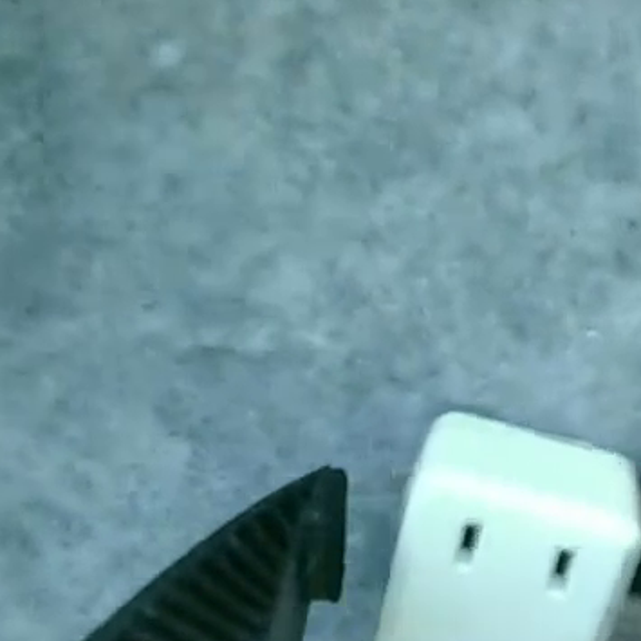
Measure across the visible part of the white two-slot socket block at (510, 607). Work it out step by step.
Real span ≈ 3.4 cm
Edge pixels: (390, 577), (609, 632)
Span in the image = √((609 - 390)² + (632 - 577)²) = 226 px
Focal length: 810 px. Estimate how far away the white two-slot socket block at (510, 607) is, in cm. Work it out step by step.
Depth = focal length × real span / span in the image = 810 × 3.4 / 226 = 12.2 cm
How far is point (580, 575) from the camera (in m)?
0.121
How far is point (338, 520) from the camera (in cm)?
12.2
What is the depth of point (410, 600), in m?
0.127
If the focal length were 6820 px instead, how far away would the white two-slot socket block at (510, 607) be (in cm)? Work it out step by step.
Depth = focal length × real span / span in the image = 6820 × 3.4 / 226 = 102.6 cm
